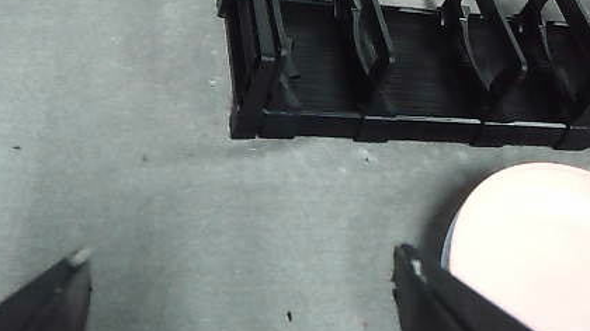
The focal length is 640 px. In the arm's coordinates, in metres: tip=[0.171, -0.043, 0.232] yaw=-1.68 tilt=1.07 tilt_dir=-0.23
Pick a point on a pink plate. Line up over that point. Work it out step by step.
Pink plate: pixel (572, 261)
Going straight down, the gripper lands: below the picture
Offset right in the picture ≈ 0.249 m
Offset up in the picture ≈ 0.127 m
Picture right, in the arm's axes = (cos(yaw), sin(yaw)) = (cos(-1.68), sin(-1.68)) = (-0.109, -0.994)
Picture up, in the arm's axes = (-sin(yaw), cos(yaw)) = (0.994, -0.109)
Move = offset right × picture right + offset up × picture up = 0.249 × (-0.109, -0.994) + 0.127 × (0.994, -0.109) = (0.099, -0.261) m
New position = tip + move = (0.171, -0.043) + (0.099, -0.261) = (0.270, -0.304) m
Length of the move = √(0.099² + (-0.261)²) = 0.279 m
Lined up before moving (within 0.02 m)? 0.279 ≥ 0.02, so no
